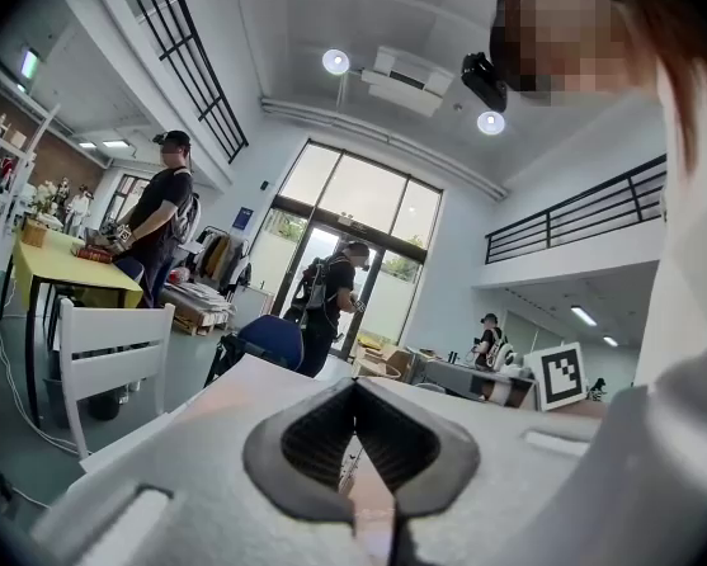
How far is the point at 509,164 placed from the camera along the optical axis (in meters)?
3.33

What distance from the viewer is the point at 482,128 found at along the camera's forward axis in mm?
2632

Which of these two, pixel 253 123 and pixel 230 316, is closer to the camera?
pixel 230 316

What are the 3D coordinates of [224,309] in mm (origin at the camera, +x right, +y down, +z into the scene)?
(-2009, 398, 2638)

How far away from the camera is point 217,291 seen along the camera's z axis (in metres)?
2.97

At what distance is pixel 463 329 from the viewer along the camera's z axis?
12.177 feet

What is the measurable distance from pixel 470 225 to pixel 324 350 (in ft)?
14.05

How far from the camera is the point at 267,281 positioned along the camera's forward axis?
145.89 inches

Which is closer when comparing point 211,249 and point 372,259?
point 211,249

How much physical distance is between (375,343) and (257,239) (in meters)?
3.24

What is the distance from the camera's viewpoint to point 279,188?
12.656ft

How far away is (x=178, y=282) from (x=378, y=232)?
145.85 inches

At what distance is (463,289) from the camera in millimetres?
3792

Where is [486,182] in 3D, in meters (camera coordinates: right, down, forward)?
(3.061, -2.347, 3.596)

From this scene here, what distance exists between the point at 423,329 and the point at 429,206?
2.85 metres

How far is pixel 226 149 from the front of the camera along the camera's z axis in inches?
123.95

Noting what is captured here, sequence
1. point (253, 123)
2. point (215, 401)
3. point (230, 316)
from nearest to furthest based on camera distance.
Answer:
point (215, 401) → point (230, 316) → point (253, 123)

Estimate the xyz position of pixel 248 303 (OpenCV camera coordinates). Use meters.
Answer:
(-1.858, 0.365, 3.128)

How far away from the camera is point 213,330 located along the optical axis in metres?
2.54

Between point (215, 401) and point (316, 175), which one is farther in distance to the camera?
point (316, 175)

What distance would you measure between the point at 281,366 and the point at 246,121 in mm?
5125

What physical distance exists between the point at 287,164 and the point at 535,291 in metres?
6.05

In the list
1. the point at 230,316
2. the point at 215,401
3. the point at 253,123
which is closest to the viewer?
the point at 215,401
